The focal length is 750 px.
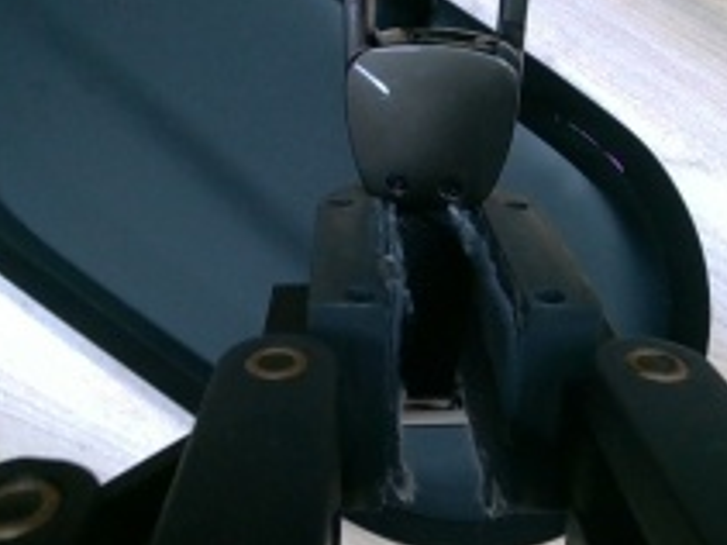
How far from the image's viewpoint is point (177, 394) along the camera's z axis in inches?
10.27

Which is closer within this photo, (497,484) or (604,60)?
(497,484)

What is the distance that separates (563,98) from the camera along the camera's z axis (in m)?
0.246

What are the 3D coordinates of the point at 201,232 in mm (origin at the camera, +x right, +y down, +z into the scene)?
(-57, -14, 265)

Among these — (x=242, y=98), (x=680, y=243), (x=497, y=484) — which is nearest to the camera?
(x=497, y=484)

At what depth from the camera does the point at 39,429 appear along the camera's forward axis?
0.268 meters

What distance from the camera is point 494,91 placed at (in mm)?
96

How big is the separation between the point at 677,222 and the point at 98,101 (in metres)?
0.203

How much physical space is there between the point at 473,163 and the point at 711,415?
1.84 inches

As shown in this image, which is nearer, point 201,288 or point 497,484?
point 497,484

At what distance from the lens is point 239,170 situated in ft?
0.869

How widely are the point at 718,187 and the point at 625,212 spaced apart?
0.036 m

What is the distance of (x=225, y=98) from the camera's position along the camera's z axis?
26.4 cm

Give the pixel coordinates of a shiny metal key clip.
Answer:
[435, 67]

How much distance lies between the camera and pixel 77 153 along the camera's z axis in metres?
0.265

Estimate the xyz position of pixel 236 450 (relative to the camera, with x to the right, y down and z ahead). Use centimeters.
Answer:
(-1.0, 1.4, 6.2)

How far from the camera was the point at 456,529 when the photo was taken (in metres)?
0.257

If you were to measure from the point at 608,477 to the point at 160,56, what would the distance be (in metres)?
0.236
